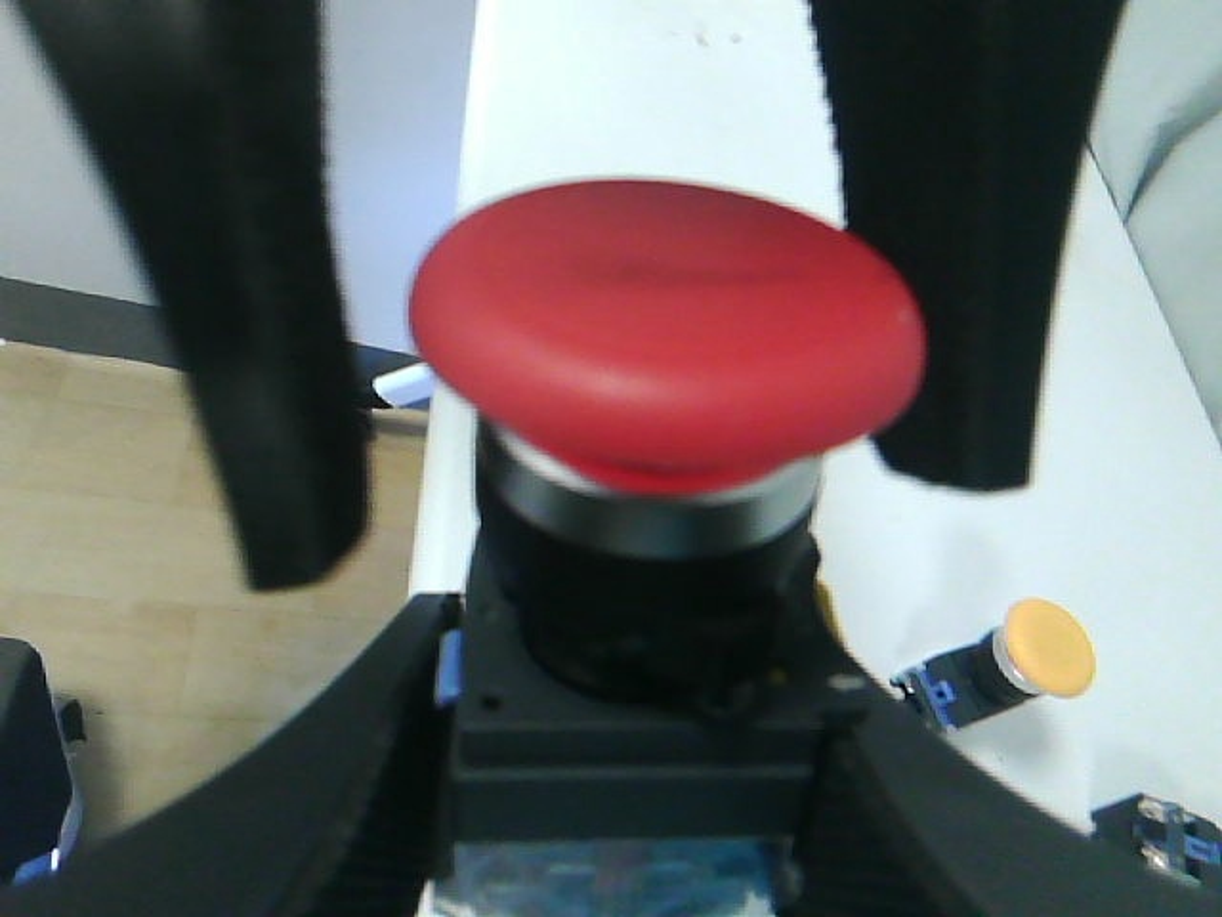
[INFO] the red button at column 684, row 339 span across: 3.5 cm.
[INFO] camera-to-yellow button at column 1051, row 648 distance: 35.4 cm.
[INFO] camera range to the red button at column 684, row 339: 5.8 cm.
